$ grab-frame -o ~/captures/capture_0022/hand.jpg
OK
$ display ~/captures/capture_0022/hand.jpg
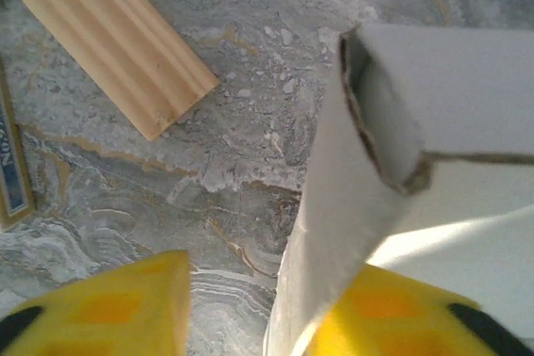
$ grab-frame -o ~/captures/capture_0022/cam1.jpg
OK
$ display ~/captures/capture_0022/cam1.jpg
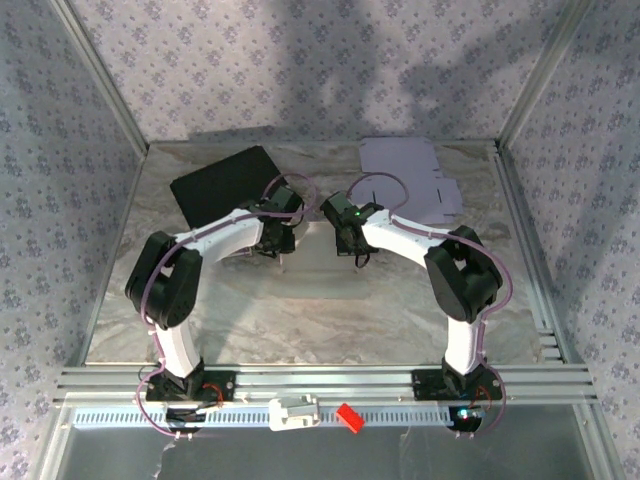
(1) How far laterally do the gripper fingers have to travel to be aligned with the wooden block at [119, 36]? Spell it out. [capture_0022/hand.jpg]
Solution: Four centimetres left.
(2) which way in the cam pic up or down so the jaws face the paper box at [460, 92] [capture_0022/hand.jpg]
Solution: Up.
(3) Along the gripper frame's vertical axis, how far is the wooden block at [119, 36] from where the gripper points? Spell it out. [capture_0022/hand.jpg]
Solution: Five centimetres up.
